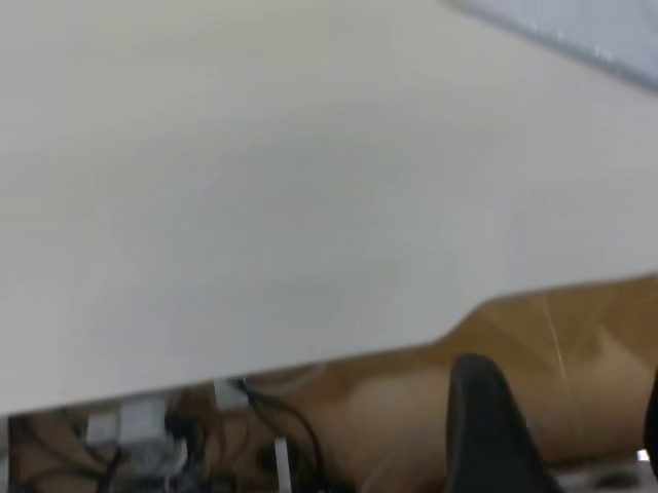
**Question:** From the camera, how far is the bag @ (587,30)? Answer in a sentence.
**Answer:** The image puts the bag @ (587,30) at a depth of 49.3 cm.

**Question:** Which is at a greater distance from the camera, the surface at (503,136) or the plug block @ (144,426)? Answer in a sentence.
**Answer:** Between the surface at (503,136) and the plug block @ (144,426), the more distant from the lens is the plug block @ (144,426).

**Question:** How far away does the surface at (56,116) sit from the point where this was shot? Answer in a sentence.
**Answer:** The estimated depth of the surface at (56,116) from the camera is 48.6 cm.

